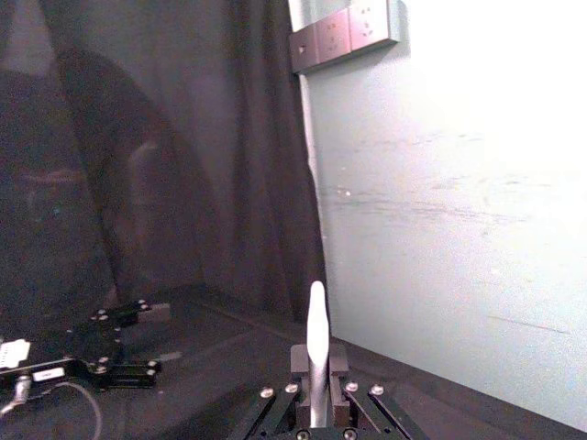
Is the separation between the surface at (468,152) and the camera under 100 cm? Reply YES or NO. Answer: YES
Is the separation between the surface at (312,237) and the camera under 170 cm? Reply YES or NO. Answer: YES
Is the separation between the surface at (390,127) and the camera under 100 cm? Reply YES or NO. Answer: YES
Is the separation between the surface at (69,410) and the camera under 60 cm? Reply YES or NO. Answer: YES
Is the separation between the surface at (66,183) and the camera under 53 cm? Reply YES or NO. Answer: NO
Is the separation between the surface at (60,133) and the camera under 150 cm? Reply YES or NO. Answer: YES
